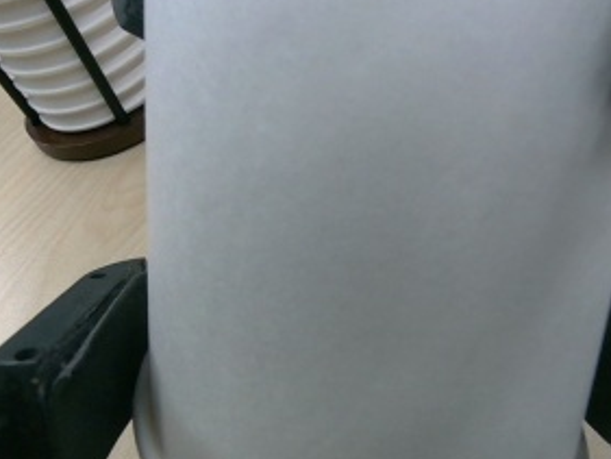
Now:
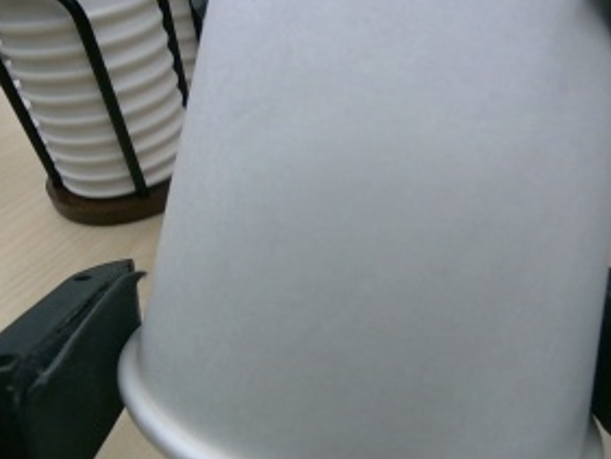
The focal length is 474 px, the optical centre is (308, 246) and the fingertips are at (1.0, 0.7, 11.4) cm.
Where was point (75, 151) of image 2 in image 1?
[45, 83]
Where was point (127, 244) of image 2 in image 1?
[114, 177]
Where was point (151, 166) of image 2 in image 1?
[126, 89]
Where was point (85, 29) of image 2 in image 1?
out of view
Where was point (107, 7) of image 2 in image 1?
out of view
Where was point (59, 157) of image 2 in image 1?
[31, 93]
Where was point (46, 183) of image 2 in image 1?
[25, 123]
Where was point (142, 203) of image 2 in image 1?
[123, 131]
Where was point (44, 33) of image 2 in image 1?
out of view
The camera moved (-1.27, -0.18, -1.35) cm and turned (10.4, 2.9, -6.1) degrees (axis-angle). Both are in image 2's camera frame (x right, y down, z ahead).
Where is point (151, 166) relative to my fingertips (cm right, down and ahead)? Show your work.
Same point in image 1: (126, 89)
Lens distortion: small
With the camera's turn undone = (126, 89) rotated by (-10.4, -2.9, 6.1) degrees = (120, 159)
Disparity in x = 120 - 151 = -31 px
Pixels from centre = 120 - 308 = -188 px
Depth = (focal length × move right - pixels from centre × move ahead) / disparity = (474 × (-1.27) - (-188) × (-1.35)) / (-31) = (-601.98 - 253.8) / (-31) = -855.78 / (-31) = 27.6 cm
Right of the camera = (x - centre x) × depth / focal length = (151 - 308) × 27.6 / 474 = -9.1 cm
Down from the camera = (y - centre y) × depth / focal length = (166 - 246) × 27.6 / 474 = -4.7 cm
Offset = (right, down, depth) - fingertips = (-9.1, -4.7, 27.6) - (1.0, 0.7, 11.4) = (-10.1, -5.4, 16.2) cm
Is that point where the fingertips would close? no
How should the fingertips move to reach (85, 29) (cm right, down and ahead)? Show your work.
Same point in image 1: out of view, so can't triangulate
Depth by eye ≈ 21.8 cm
Right of the camera ≈ -10.4 cm
Down from the camera ≈ -10.1 cm
Offset = (right, down, depth) - fingertips = (-10.4, -10.1, 21.8) - (1.0, 0.7, 11.4) = (-11.4, -10.8, 10.4) cm
Is that point where the fingertips would close? no
